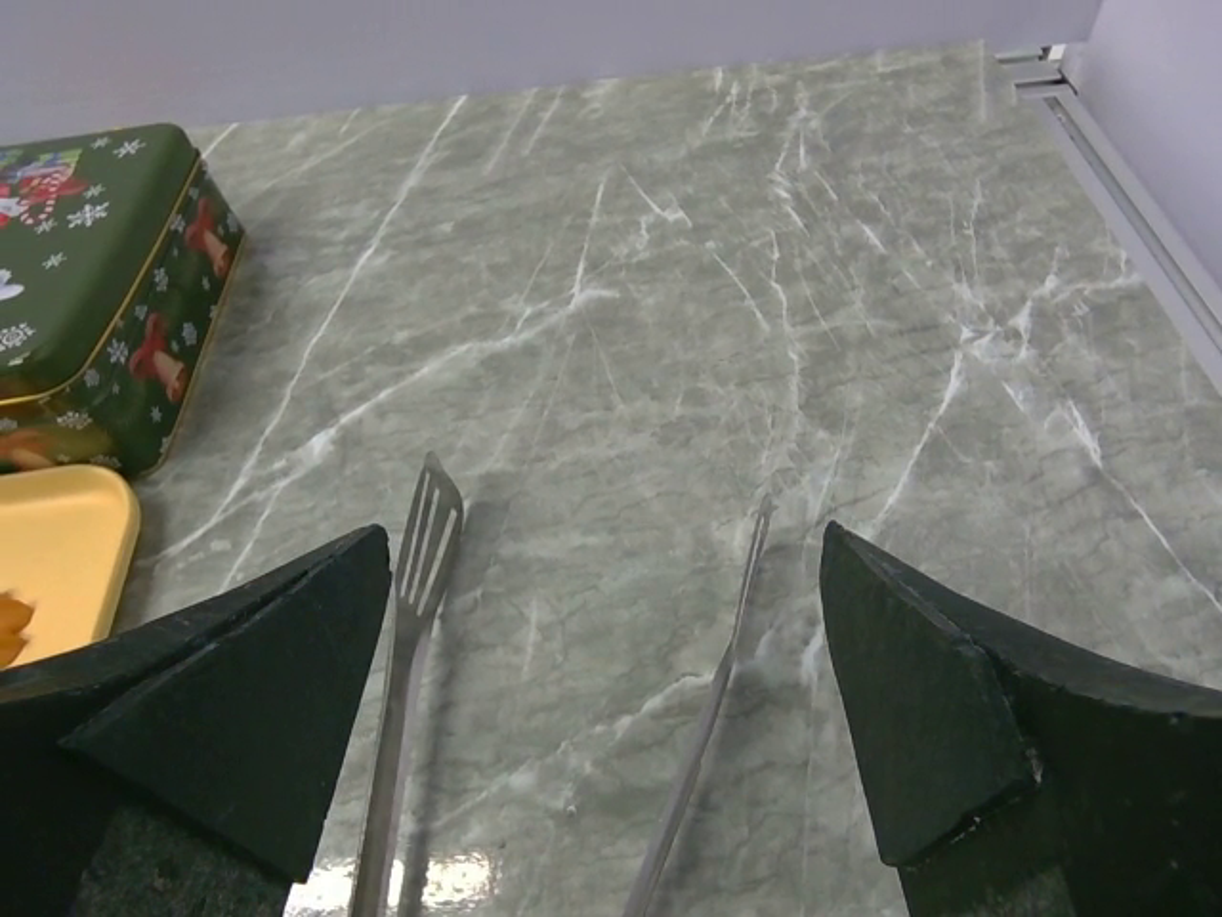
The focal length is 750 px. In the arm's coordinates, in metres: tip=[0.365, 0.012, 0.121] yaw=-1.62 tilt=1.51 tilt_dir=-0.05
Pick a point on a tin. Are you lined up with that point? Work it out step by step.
Tin: at (96, 268)
Where the gripper would land if lowered straight down: (647, 723)
Offset right in the picture ≈ -0.211 m
Offset up in the picture ≈ 0.160 m
Picture right, in the arm's axes = (cos(yaw), sin(yaw)) = (cos(-1.62), sin(-1.62)) = (-0.049, -0.999)
Picture up, in the arm's axes = (-sin(yaw), cos(yaw)) = (0.999, -0.049)
Move = offset right × picture right + offset up × picture up = -0.211 × (-0.049, -0.999) + 0.160 × (0.999, -0.049) = (0.170, 0.203) m
Target = tip + move = (0.365, 0.012) + (0.170, 0.203) = (0.535, 0.215) m
Distance to move = √(0.170² + 0.203²) = 0.265 m
Lined up (within 0.02 m)? 0.265 ≥ 0.02, so no
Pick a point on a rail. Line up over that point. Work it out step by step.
Rail: at (1110, 176)
Where the gripper would land if lowered straight down: (647, 723)
Offset right in the picture ≈ 0.248 m
Offset up in the picture ≈ 0.279 m
Picture right, in the arm's axes = (cos(yaw), sin(yaw)) = (cos(-1.62), sin(-1.62)) = (-0.049, -0.999)
Picture up, in the arm's axes = (-sin(yaw), cos(yaw)) = (0.999, -0.049)
Move = offset right × picture right + offset up × picture up = 0.248 × (-0.049, -0.999) + 0.279 × (0.999, -0.049) = (0.267, -0.261) m
Target = tip + move = (0.365, 0.012) + (0.267, -0.261) = (0.632, -0.249) m
Distance to move = √(0.267² + (-0.261)²) = 0.373 m
Lined up before moving (within 0.02 m)? 0.373 ≥ 0.02, so no
